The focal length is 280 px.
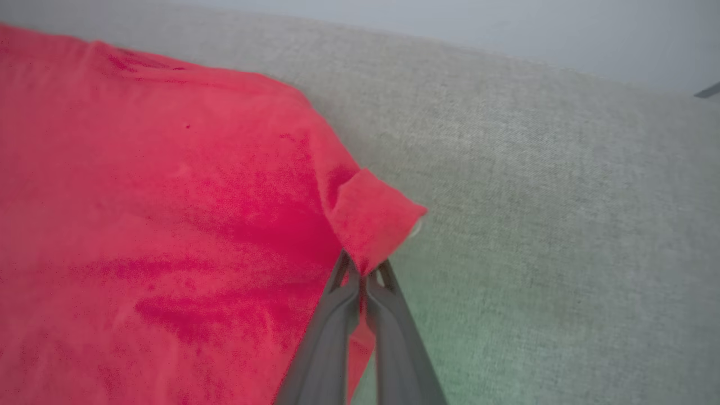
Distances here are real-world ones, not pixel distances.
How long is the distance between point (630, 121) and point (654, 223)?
56 millimetres

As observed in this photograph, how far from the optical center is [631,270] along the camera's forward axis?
12.9 centimetres

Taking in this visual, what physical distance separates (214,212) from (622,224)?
21.2 centimetres

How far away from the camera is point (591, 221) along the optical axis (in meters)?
0.134

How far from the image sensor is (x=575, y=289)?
12.7cm

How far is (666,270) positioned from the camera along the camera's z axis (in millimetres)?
129

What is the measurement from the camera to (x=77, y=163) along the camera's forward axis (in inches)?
6.40

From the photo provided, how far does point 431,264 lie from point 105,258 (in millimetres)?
178

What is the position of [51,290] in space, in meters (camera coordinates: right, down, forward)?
(-0.176, 0.051, 0.149)

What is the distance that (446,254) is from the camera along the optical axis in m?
0.131

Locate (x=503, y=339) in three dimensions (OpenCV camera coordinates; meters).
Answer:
(0.065, 0.063, 0.124)

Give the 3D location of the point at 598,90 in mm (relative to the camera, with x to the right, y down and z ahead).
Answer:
(137, -63, 153)

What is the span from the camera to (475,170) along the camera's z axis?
14.0cm

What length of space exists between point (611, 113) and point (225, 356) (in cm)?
24.4

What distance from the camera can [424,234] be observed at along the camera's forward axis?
133mm

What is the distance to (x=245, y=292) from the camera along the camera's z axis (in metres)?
0.148

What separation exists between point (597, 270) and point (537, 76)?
4.30 inches

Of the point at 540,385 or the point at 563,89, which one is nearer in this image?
the point at 540,385

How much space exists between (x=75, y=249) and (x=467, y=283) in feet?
0.704
